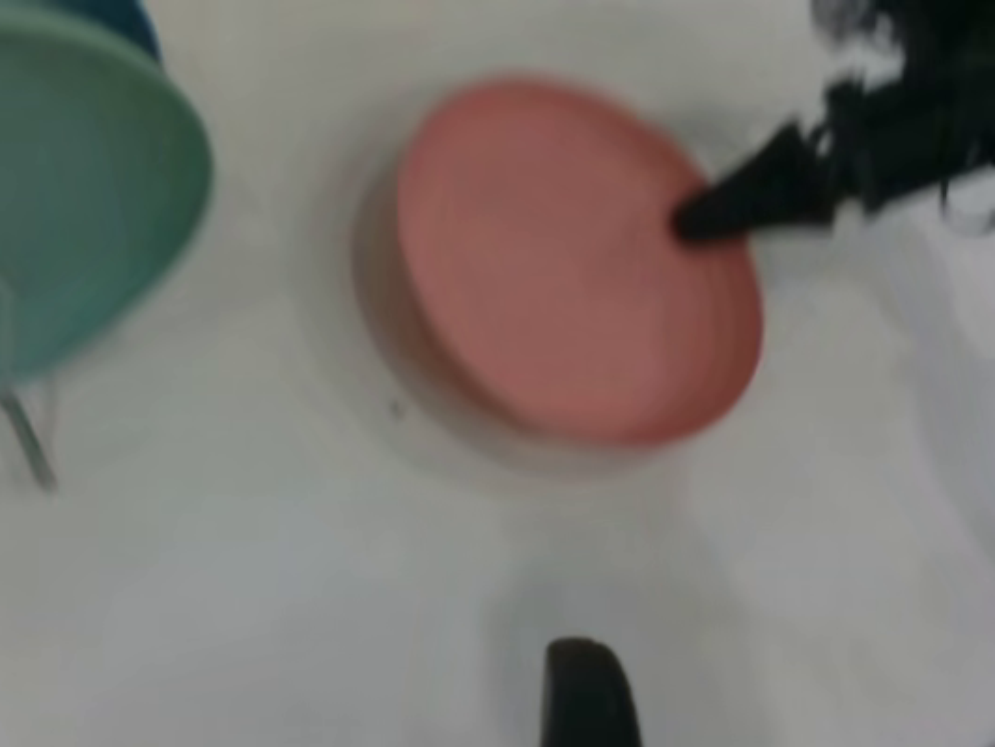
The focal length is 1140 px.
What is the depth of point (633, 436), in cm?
51.3
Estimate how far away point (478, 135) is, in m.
0.538
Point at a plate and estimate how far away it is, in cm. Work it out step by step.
Pixel: (566, 262)
Edge pixels: (456, 91), (687, 434)
Span in the image = sqrt((687 - 456)^2 + (434 - 91)^2) = 414 px
True span: about 18.8 cm
Distance = focal length * true span / span in the image = 1140 * 18.8 / 414 = 51.8 cm
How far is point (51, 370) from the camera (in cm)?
44.7
